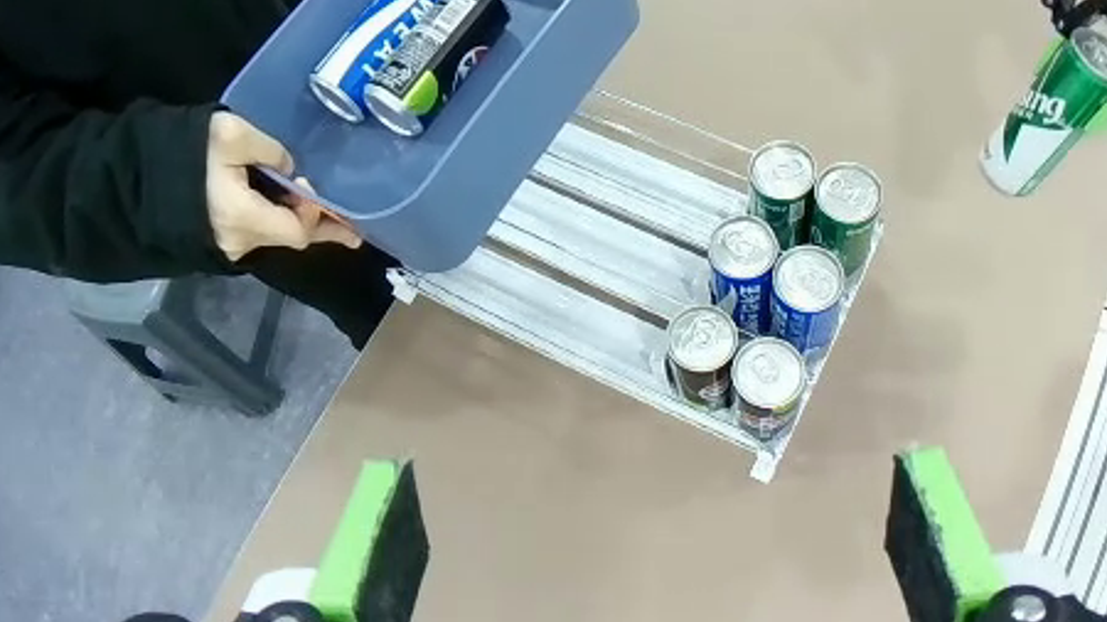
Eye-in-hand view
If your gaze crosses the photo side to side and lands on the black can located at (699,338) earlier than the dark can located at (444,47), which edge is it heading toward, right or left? left
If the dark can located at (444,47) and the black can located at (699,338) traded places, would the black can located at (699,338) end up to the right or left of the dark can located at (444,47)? left
